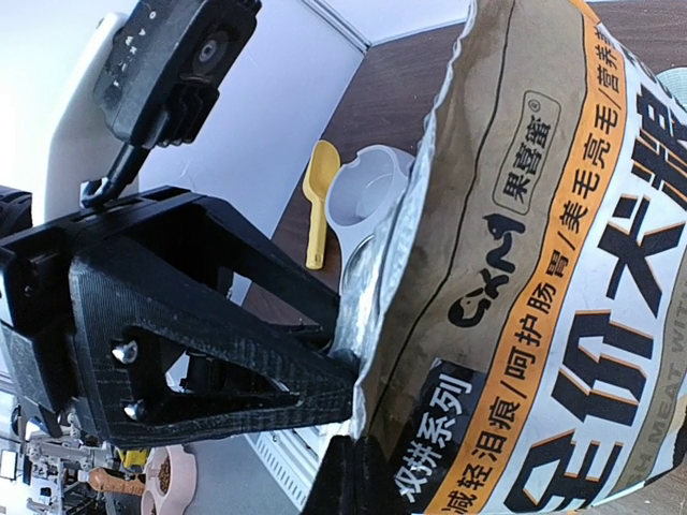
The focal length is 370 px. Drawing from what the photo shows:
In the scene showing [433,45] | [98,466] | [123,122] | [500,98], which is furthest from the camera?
[98,466]

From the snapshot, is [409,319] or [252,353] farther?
[409,319]

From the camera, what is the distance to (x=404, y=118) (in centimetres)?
57.5

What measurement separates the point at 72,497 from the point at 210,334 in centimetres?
389.6

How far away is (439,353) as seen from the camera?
11.4 centimetres

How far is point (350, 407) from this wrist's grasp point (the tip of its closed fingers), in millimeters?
13

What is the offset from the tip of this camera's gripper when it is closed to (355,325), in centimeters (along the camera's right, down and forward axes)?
(0.0, -3.5, 0.8)

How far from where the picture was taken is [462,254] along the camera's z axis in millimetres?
107

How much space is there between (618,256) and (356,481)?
0.121 meters

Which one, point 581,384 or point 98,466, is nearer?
point 581,384

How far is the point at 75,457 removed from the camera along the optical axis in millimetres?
911

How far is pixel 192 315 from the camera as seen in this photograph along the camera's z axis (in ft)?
0.269

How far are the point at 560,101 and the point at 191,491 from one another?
2.747 ft

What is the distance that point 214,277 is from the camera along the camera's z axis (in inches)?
5.29

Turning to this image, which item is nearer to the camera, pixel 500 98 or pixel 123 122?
pixel 123 122

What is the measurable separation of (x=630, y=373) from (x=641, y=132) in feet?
0.311

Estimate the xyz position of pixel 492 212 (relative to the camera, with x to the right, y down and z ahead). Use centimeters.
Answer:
(4.5, -1.3, 10.9)

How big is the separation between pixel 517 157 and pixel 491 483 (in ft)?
0.381

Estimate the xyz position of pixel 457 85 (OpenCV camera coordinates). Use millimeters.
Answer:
(33, -51, 98)

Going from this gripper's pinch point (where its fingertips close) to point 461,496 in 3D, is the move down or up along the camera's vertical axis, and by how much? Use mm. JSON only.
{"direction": "down", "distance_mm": 34}

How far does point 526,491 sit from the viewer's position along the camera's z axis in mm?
106

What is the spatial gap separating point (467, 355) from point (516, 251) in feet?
0.125

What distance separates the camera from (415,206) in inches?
3.59

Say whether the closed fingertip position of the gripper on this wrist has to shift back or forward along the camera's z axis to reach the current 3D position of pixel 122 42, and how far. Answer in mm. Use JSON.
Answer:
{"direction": "back", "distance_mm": 19}

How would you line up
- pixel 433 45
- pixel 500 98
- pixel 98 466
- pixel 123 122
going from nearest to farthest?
pixel 123 122 < pixel 500 98 < pixel 433 45 < pixel 98 466

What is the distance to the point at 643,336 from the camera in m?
0.109

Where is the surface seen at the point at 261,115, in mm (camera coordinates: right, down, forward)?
(-184, -294, 714)
